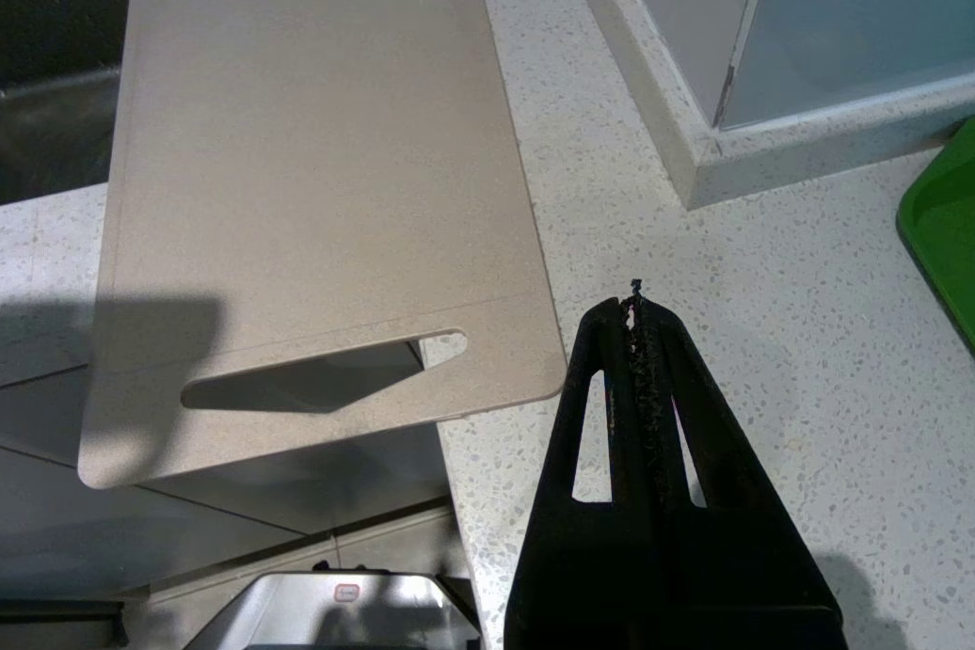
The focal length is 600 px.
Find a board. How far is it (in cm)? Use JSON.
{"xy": [315, 216], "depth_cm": 34.6}
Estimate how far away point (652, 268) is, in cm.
33.9
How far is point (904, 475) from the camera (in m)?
0.288
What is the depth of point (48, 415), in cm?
34.2
